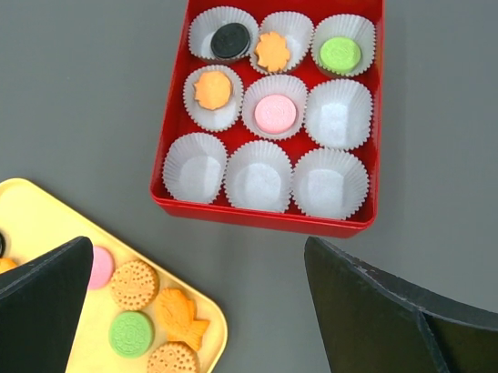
Operator: Scanning the photo from top to bottom, which of the pink cookie seen at (274,110) or the small ridged orange cookie seen at (135,279) would you reach last? Format: JSON
Robot: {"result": "the small ridged orange cookie"}
Operator: To push the pink cookie seen at (274,110) closer to the fish-shaped orange cookie seen at (175,310), which way in the camera image should the gripper shove it, left or right? Format: JSON
Robot: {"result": "left"}
Operator: Seen through the back of a slide of this image, which side holds the yellow tray seen at (35,224), left or right? Format: JSON
Robot: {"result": "right"}
Operator: If someone accidentally deleted half the image and the small ridged orange cookie seen at (135,279) survived, which half went, right or left? Format: JSON
Robot: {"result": "right"}
